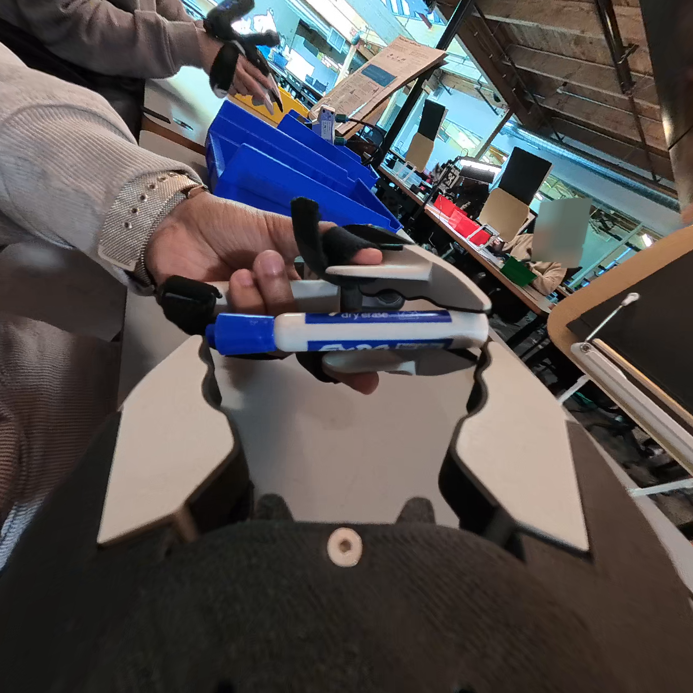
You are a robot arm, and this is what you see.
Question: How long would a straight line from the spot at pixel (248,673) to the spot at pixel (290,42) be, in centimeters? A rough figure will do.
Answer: 668 centimeters.

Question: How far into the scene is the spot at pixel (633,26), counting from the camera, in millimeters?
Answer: 3356 millimeters.

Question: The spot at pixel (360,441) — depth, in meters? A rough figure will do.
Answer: 0.26 meters.

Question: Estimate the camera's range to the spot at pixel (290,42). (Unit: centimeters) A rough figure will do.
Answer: 457 centimeters.

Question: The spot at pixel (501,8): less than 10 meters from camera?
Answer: Yes.

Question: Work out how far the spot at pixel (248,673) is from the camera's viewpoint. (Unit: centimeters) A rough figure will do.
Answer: 4 centimeters.

